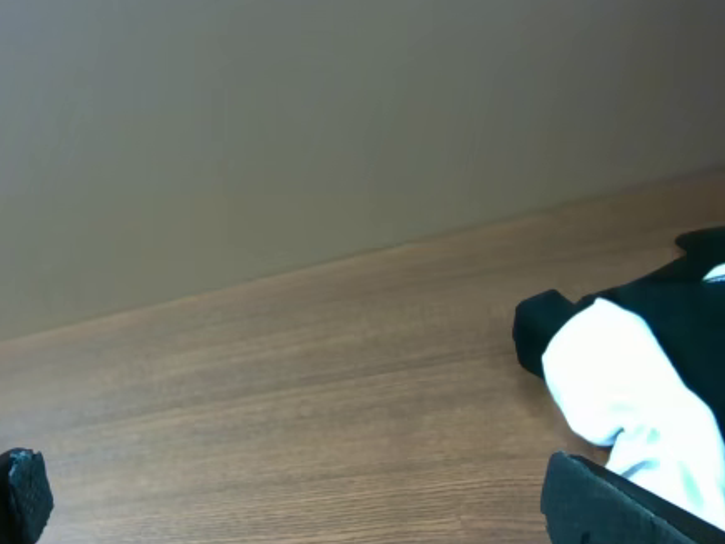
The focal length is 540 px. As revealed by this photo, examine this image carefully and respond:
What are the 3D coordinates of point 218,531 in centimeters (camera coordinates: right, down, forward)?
(-8.9, 16.1, 32.2)

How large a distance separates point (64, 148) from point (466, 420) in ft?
1.668

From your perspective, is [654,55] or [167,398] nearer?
[167,398]

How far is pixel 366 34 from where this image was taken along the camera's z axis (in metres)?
0.519

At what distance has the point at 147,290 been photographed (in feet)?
2.159

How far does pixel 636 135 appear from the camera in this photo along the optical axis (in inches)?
22.48

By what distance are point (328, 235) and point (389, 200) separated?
0.080 m

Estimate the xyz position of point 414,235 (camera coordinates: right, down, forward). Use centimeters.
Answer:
(5.7, -4.1, 62.3)

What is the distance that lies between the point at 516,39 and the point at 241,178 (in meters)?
0.305

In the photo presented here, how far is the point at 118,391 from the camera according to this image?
0.499 metres

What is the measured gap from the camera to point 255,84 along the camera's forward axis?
0.539 meters

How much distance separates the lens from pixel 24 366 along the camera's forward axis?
605 millimetres

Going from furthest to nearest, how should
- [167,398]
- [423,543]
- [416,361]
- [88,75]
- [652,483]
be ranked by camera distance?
[88,75] → [167,398] → [416,361] → [423,543] → [652,483]

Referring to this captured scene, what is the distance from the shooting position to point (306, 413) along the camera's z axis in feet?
1.329

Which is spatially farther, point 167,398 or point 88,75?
point 88,75

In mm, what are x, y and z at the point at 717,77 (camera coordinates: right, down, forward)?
(327, -181, 545)

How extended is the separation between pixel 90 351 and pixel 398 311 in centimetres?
36.5

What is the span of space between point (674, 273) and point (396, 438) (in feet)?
0.830

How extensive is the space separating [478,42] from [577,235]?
0.206 metres

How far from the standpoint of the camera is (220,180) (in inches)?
23.21

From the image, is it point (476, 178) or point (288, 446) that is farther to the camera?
point (476, 178)

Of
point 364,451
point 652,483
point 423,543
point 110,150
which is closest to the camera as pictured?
point 652,483

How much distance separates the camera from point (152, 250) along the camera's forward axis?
63.1 centimetres
